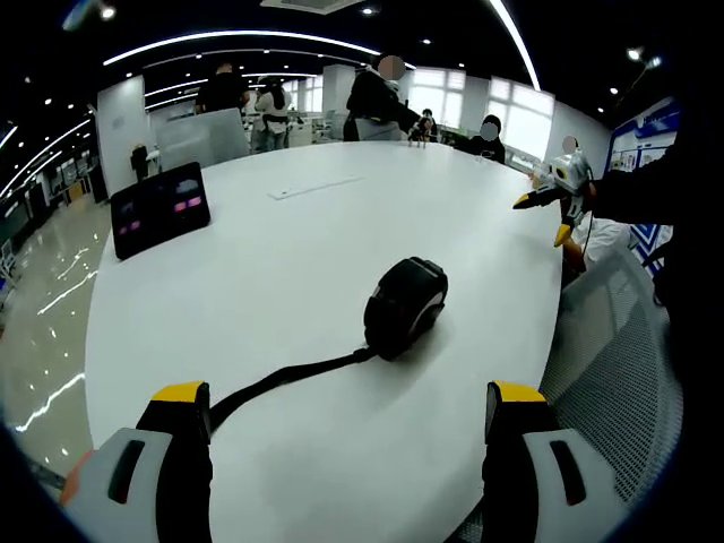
depth difference (the spot at pixel (468, 126) farther than the spot at pixel (351, 188)) = 150.0 inches
depth margin the spot at pixel (492, 289) over the spot at pixel (334, 402) = 5.4 inches
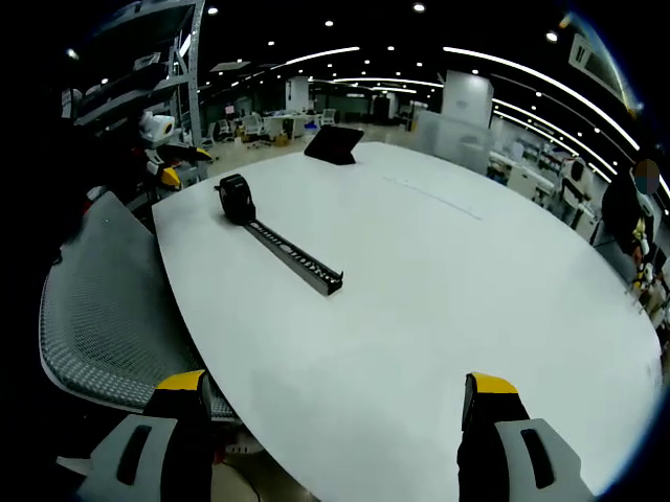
depth margin the spot at pixel (478, 137) over the spot at pixel (216, 337) = 25.9 inches
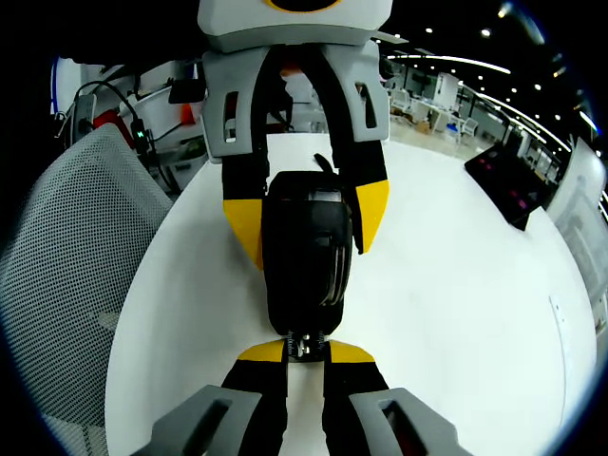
depth margin the spot at pixel (152, 206) over the spot at pixel (199, 364) = 4.2 inches
